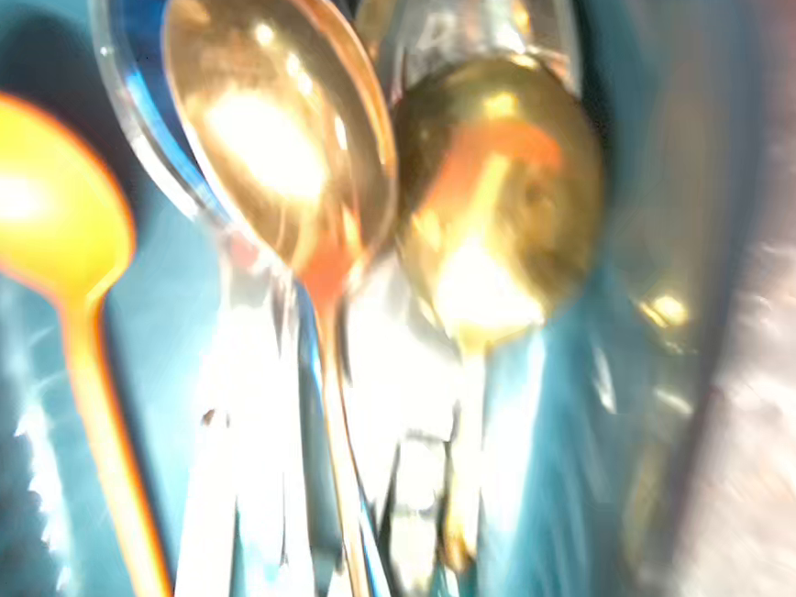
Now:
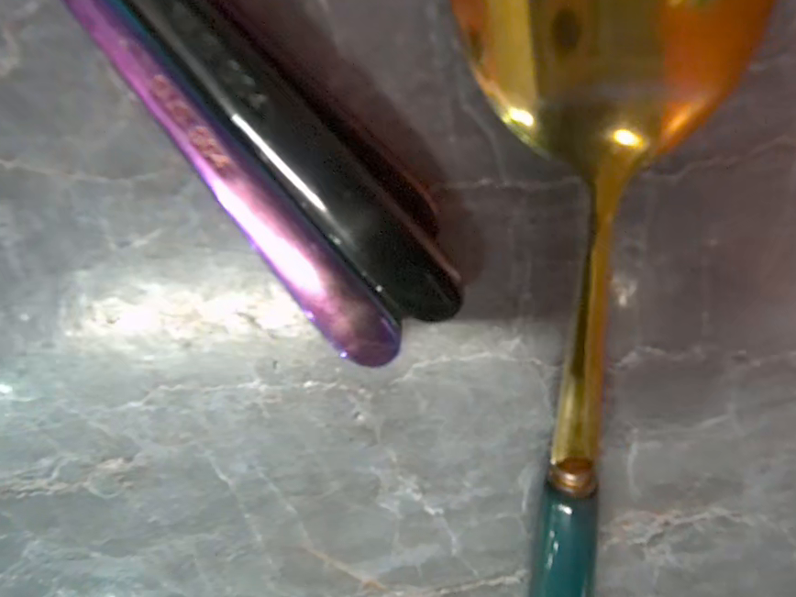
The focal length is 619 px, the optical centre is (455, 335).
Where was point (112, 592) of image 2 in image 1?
out of view
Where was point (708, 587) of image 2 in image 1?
out of view
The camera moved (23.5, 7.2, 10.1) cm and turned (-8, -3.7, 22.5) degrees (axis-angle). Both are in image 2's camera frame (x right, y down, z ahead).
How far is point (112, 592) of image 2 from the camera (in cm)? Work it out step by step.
Match in image 1: out of view, so can't triangulate
Estimated depth ≈ 14.0 cm
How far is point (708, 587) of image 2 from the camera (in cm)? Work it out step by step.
Match in image 1: out of view, so can't triangulate
Estimated depth ≈ 14.3 cm
